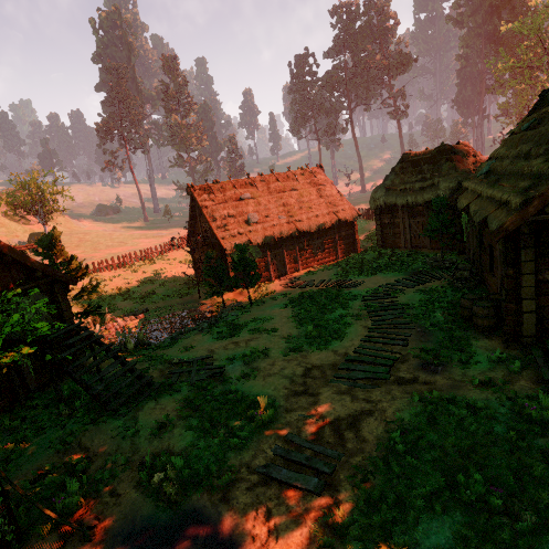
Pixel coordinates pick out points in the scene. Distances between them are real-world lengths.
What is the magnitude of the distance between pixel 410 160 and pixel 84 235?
49051mm

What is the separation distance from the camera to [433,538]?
215 inches

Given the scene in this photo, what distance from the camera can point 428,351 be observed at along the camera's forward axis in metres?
11.0

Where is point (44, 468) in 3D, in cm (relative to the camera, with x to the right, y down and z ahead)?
(-551, 466, 835)

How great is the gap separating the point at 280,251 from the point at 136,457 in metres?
19.9

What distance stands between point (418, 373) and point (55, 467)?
9504 millimetres

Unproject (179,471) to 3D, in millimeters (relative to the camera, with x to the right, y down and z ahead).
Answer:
(-1974, 4078, 7316)

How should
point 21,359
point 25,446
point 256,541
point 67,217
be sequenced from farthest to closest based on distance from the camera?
1. point 67,217
2. point 21,359
3. point 25,446
4. point 256,541

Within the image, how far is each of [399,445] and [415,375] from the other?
3323 millimetres

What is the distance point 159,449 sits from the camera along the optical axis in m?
8.49

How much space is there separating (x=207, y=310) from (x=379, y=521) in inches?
735

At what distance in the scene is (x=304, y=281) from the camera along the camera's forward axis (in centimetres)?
2330

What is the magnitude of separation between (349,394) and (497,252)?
7480 millimetres

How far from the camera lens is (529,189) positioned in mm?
10188

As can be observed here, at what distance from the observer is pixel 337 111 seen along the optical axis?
7317 cm

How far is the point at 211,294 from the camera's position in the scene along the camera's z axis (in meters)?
21.0

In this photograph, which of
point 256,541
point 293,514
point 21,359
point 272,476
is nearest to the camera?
point 256,541

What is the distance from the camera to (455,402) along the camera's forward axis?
8.10m

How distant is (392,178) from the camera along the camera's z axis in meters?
25.1

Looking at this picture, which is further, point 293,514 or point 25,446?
point 25,446

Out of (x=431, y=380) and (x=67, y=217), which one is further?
(x=67, y=217)

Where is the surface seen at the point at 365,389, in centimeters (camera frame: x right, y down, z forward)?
(240, 305, 949)
